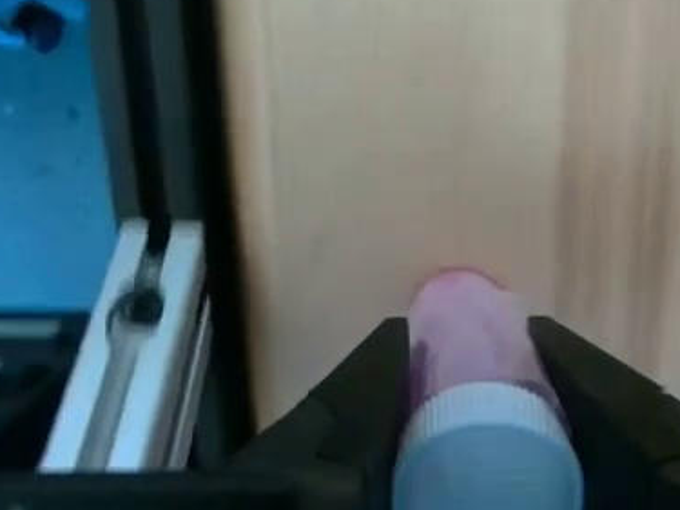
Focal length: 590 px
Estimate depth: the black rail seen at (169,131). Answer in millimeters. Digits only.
127

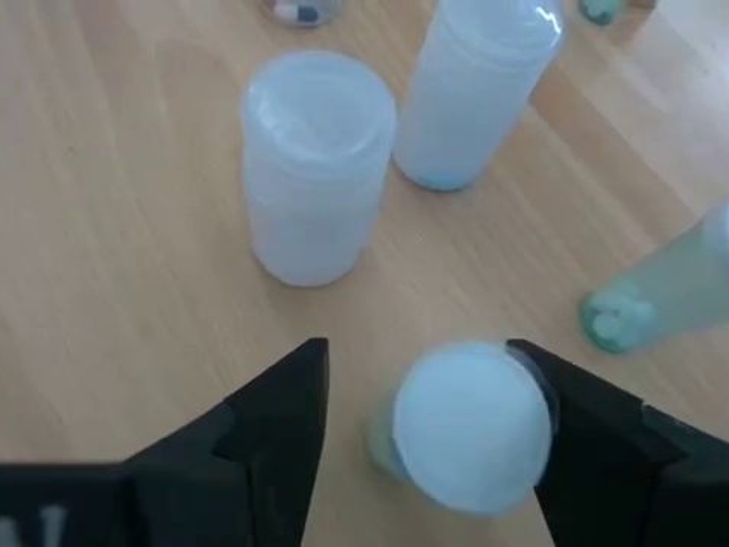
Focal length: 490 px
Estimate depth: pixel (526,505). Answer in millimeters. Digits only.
134

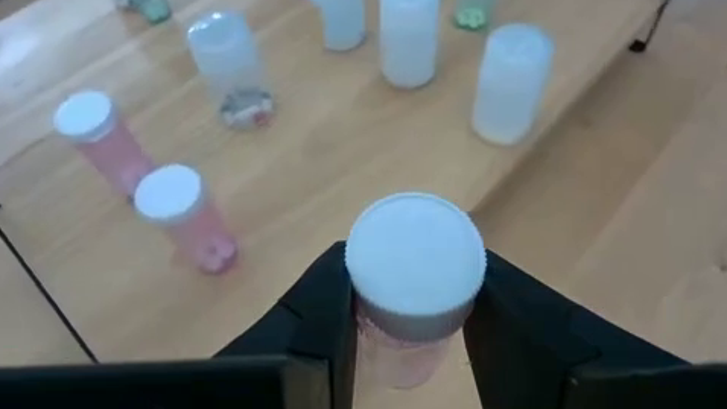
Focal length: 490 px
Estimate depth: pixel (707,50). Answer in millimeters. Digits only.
370

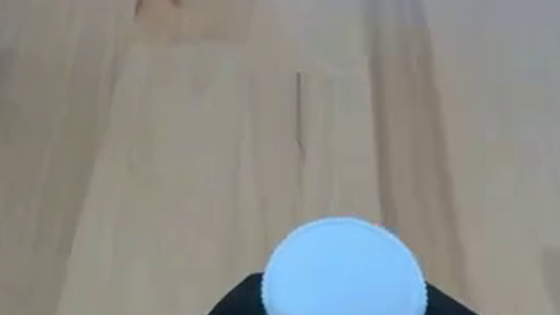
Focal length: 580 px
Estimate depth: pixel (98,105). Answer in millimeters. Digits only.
211

